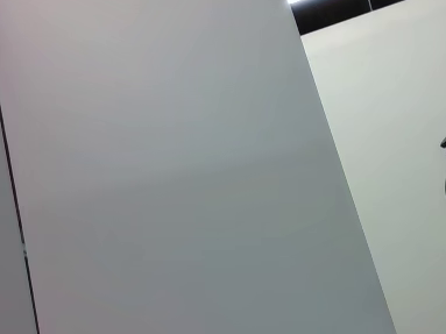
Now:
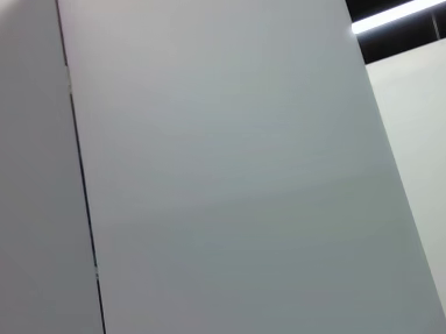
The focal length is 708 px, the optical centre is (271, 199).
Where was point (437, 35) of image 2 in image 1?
[369, 6]
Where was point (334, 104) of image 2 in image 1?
[270, 78]
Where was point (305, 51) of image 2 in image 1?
[239, 23]
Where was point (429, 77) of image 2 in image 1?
[362, 48]
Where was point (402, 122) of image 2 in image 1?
[337, 94]
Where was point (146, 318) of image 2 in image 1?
[80, 300]
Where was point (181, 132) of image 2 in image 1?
[112, 107]
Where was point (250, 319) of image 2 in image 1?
[188, 298]
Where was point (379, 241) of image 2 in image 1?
[316, 216]
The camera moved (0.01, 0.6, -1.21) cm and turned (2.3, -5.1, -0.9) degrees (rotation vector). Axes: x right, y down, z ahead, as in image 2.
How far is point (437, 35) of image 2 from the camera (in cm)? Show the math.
In image 1: (369, 6)
Lens distortion: small
Corrected for the turn = (369, 6) rotated by (-2.3, 5.1, 0.9) degrees = (436, 35)
Parallax in x = 436 - 437 = -1 px, too small to triangulate
Depth: about 451.6 cm
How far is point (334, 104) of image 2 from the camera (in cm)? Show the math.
In image 1: (270, 78)
Lens distortion: small
Corrected for the turn = (270, 78) rotated by (-2.3, 5.1, 0.9) degrees = (335, 107)
Parallax in y = 107 - 104 = 3 px, too small to triangulate
Depth: about 94.2 cm
